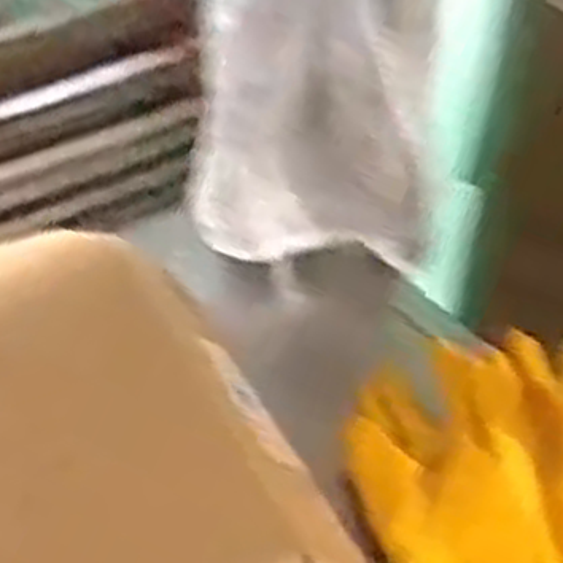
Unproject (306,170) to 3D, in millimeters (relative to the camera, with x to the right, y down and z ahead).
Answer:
(20, -89, 987)

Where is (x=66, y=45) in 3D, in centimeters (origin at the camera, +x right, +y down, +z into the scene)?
(-20.8, -22.6, 116.0)

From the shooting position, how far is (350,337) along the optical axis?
1.168 m

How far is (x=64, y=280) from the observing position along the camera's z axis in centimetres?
86.3

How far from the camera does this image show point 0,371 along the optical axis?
0.859 metres

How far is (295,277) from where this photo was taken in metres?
1.144

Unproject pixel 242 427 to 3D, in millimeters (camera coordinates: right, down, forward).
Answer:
(-28, 105, 858)

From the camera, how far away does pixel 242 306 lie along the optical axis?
1164 mm

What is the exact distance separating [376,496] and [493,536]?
0.085 m

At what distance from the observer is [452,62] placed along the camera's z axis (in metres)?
1.763

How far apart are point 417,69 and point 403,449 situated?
0.306m

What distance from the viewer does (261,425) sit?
869 millimetres

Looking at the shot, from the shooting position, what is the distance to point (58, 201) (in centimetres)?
118.1

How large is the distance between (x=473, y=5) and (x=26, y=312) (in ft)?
3.475

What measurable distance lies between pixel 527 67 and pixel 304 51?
2.916ft

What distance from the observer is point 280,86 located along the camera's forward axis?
0.957 metres

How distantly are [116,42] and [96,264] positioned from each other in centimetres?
38.3

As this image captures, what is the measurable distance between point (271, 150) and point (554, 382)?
293 mm
